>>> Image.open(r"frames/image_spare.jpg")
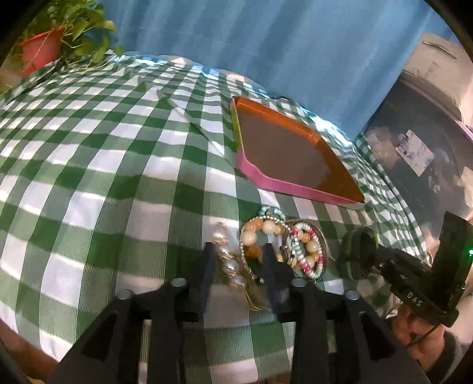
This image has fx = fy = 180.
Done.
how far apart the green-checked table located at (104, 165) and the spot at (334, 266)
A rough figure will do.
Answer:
~255 mm
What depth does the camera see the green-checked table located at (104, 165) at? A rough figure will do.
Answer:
It's 131 mm away.
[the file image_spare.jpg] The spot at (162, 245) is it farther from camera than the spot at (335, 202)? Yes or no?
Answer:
no
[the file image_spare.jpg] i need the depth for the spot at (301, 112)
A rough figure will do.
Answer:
Close to 513 mm.
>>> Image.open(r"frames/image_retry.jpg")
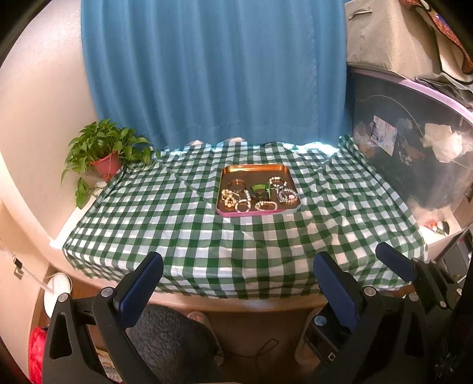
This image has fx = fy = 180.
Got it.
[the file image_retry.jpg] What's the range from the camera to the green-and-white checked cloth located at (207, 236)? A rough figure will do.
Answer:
About 472 mm from the camera.
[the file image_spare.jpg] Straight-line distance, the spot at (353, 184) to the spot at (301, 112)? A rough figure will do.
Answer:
328 mm or so.
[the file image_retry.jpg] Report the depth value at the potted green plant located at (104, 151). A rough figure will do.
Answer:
632 mm or so.
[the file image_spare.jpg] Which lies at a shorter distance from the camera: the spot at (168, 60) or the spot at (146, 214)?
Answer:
The spot at (146, 214) sits closer.
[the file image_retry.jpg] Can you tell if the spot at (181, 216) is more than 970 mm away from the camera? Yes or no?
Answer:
no
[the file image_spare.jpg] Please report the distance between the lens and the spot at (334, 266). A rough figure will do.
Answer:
About 170 mm from the camera.
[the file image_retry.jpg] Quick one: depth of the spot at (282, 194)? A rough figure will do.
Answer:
Its depth is about 566 mm.
